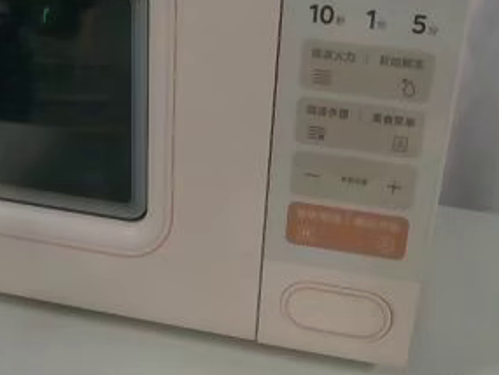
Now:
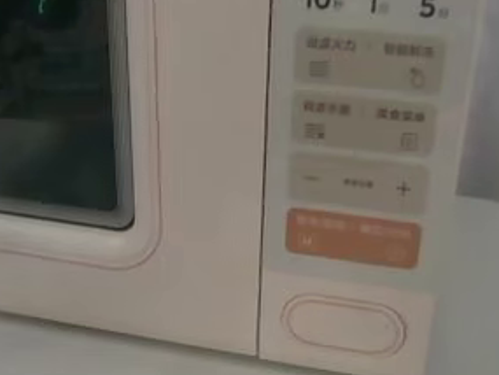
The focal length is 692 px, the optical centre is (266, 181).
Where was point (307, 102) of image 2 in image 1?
[310, 106]
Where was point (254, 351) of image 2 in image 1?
[253, 335]
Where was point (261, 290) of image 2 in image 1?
[262, 278]
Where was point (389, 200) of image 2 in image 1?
[381, 197]
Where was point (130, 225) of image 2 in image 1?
[143, 216]
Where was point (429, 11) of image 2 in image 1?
[421, 28]
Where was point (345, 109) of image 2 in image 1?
[344, 113]
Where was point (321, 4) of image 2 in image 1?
[325, 19]
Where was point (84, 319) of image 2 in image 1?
[95, 305]
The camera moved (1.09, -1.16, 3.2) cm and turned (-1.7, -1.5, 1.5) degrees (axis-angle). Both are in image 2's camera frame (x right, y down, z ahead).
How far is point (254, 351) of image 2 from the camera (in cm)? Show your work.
In image 1: (253, 335)
Lens distortion: small
With the camera's turn undone = (253, 335) rotated by (1.7, 1.5, -1.5) degrees = (275, 314)
Shift in y = 314 - 351 = -37 px
Pixels from centre = 314 - 181 = 133 px
Depth = (focal length × move down - pixels from centre × move ahead) / shift = (692 × (-1.16) - 133 × 3.2) / (-37) = (-802.72 - 425.6) / (-37) = -1228.32 / (-37) = 33.2 cm
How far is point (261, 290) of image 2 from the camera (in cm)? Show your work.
In image 1: (262, 278)
Lens distortion: small
With the camera's turn undone = (262, 278) rotated by (1.7, 1.5, -1.5) degrees = (282, 257)
Shift in y = 257 - 290 = -33 px
Pixels from centre = 257 - 181 = 76 px
Depth = (focal length × move down - pixels from centre × move ahead) / shift = (692 × (-1.16) - 76 × 3.2) / (-33) = (-802.72 - 243.2) / (-33) = -1045.92 / (-33) = 31.7 cm
